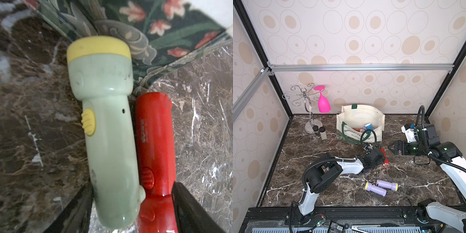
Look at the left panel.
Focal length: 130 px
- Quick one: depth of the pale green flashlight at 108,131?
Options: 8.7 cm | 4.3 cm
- 8.7 cm
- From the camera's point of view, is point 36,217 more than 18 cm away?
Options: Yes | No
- No
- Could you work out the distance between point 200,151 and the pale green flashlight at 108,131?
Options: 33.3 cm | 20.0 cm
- 20.0 cm
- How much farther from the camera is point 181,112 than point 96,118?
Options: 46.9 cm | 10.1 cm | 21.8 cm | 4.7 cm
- 10.1 cm
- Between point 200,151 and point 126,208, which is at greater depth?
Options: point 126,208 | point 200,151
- point 200,151
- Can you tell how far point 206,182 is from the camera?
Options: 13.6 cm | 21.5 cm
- 21.5 cm
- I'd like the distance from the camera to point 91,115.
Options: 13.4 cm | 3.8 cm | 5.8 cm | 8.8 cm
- 8.8 cm
